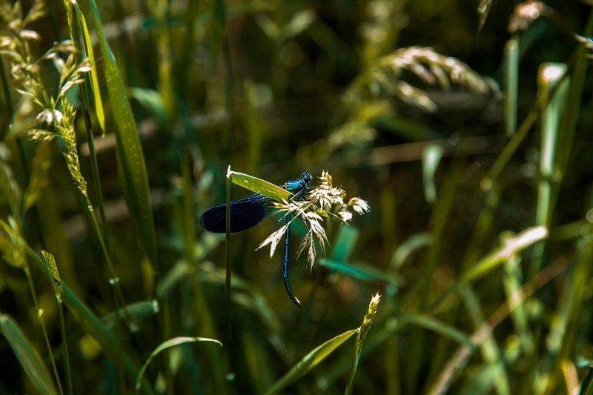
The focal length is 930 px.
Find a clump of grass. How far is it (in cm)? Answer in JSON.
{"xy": [313, 215], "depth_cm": 28.6}
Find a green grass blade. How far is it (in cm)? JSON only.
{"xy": [511, 85], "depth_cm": 43.1}
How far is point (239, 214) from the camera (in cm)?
31.5
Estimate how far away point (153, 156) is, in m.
0.512
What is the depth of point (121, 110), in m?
0.333
